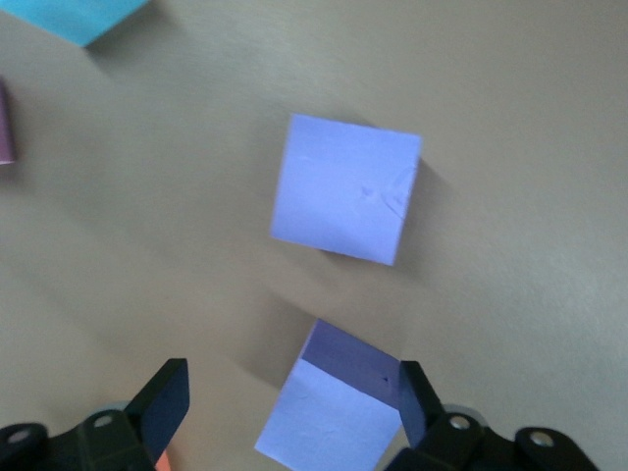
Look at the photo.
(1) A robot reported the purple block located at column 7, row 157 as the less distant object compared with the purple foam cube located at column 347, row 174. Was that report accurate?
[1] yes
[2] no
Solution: 2
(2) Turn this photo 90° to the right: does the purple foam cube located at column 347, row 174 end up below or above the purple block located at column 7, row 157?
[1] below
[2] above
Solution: 1
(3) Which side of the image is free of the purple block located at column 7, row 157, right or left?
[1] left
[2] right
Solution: 2
